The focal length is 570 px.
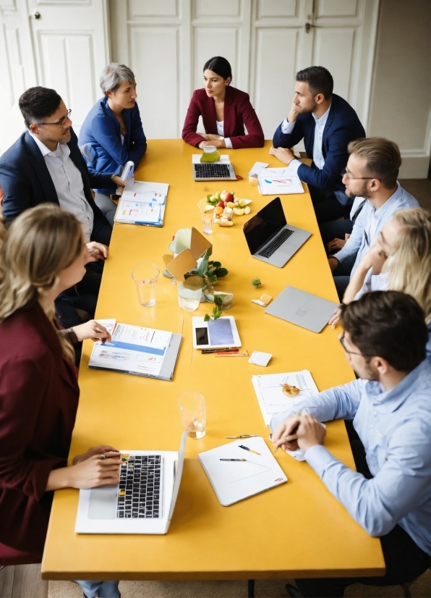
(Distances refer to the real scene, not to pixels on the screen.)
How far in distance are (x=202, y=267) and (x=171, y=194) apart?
3.39 ft

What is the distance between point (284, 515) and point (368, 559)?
0.77 ft

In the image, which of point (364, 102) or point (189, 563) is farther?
point (364, 102)

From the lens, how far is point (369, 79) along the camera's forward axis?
4949 mm

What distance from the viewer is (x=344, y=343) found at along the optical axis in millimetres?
1591

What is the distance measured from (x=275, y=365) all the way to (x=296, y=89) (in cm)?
208

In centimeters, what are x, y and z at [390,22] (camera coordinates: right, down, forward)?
(148, -233, 478)

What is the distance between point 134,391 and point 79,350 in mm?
793

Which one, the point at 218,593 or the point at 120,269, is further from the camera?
the point at 120,269

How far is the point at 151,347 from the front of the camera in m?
2.07

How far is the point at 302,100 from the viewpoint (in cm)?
342

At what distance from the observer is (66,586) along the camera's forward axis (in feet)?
6.94

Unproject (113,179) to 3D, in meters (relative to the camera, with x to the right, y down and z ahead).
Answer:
(-0.59, -0.69, 3.27)

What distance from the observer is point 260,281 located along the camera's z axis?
246 cm

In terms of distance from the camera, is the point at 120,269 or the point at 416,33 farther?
the point at 416,33

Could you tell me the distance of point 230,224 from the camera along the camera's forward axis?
2.89 m

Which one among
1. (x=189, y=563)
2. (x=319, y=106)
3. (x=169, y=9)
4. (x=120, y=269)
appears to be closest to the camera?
(x=189, y=563)

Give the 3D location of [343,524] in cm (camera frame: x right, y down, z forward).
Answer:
(33, 59, 148)

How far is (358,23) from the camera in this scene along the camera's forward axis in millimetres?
4777

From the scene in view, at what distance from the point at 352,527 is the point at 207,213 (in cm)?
187

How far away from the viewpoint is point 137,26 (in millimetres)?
4812

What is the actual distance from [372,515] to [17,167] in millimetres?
2161

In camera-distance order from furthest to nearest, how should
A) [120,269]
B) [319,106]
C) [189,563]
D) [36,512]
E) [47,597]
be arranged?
[319,106] > [120,269] > [47,597] > [36,512] > [189,563]
